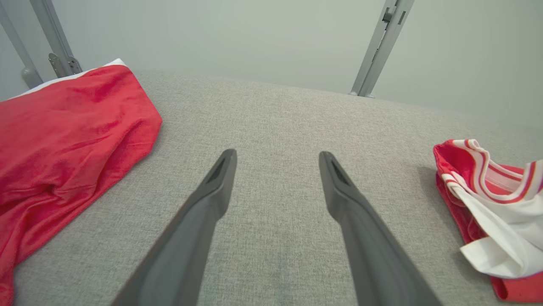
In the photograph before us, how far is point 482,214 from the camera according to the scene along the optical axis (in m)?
0.166

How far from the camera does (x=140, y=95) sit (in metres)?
0.252

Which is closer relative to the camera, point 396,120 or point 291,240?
point 291,240

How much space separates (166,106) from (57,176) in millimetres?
158

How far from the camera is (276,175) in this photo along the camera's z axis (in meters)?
0.212

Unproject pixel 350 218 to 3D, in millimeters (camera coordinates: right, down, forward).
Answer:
(28, 25, 71)

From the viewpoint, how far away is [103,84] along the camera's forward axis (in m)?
0.228

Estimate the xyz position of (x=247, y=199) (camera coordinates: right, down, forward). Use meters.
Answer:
(-0.021, 0.049, 0.189)

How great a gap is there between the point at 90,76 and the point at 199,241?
0.881ft

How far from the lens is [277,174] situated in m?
0.214

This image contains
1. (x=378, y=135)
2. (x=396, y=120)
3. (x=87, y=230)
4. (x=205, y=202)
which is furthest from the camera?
(x=396, y=120)

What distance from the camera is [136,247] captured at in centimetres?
15.1

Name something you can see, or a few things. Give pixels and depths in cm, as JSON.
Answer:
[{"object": "garment", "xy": [127, 125], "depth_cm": 19.7}]

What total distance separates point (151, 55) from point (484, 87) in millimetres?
1113

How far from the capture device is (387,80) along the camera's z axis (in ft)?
2.220

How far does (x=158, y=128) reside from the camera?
22.7cm

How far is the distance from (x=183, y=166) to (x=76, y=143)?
0.284 ft

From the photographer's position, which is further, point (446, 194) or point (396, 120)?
point (396, 120)
